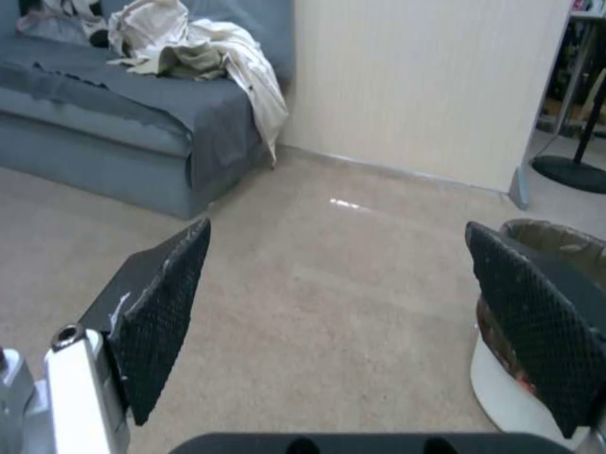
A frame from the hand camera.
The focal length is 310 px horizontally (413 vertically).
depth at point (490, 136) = 1.38 metres
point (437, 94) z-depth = 1.37 metres
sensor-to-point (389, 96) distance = 1.41 metres
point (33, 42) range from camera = 1.24 metres
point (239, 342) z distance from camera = 0.64 metres
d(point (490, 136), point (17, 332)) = 1.66 metres
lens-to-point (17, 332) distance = 0.57 metres
